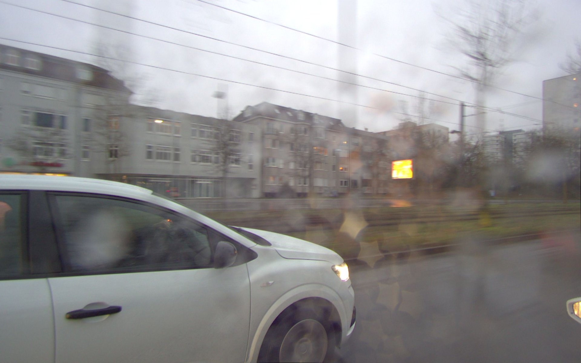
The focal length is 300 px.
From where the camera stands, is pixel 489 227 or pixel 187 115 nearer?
pixel 489 227

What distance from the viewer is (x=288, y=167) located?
172 feet

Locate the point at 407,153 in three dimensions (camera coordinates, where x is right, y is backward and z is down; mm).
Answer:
(19157, -49939, -4864)

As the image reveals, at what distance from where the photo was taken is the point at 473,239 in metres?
7.61

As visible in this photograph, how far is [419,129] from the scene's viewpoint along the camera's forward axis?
884 inches

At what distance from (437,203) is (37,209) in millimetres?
24878

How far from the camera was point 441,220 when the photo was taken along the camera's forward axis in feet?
37.9

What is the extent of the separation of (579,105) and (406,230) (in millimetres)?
12709

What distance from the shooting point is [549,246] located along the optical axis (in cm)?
746

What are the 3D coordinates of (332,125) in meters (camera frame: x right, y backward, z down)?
(8.02, -59.76, -11.23)

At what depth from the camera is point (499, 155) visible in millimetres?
26792

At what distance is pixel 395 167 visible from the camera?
4342 centimetres

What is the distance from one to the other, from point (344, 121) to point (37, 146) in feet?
144

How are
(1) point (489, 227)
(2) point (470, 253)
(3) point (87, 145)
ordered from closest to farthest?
(2) point (470, 253) < (1) point (489, 227) < (3) point (87, 145)

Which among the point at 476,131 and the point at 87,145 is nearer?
the point at 476,131

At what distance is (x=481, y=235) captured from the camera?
7.88 meters

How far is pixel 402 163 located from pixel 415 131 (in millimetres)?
21160

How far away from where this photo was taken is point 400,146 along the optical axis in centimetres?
5770

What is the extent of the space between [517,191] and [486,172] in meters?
55.1

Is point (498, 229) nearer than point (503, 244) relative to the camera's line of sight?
No

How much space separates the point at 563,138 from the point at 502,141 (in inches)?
403

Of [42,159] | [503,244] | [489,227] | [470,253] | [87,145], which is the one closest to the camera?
[470,253]

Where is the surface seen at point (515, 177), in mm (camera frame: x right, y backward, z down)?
(40572, -54341, -1161)
